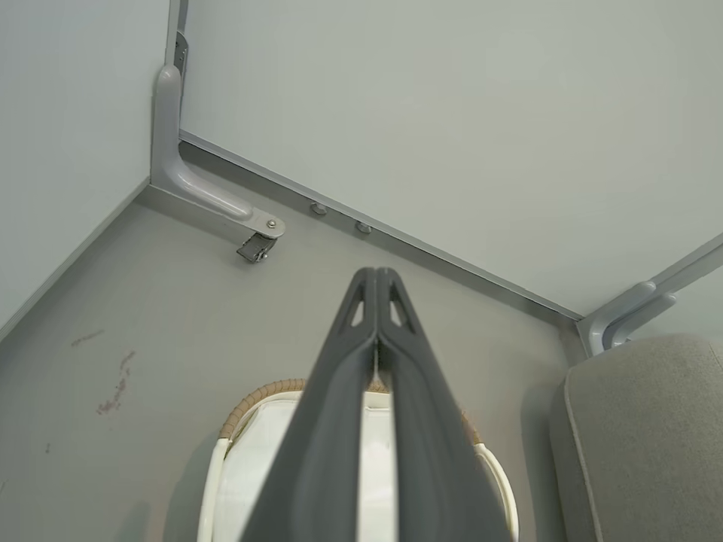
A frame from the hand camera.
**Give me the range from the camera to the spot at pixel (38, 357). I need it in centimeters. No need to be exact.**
Somewhere near 42 cm.

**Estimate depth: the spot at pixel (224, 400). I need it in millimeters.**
486 mm, roughly.

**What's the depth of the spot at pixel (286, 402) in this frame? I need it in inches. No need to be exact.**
Close to 15 in.

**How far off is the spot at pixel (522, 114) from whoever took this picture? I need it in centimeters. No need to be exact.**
Roughly 53 cm.

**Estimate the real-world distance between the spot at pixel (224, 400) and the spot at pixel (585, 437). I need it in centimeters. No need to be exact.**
Looks like 52 cm.

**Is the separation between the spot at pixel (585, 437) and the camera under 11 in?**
nope

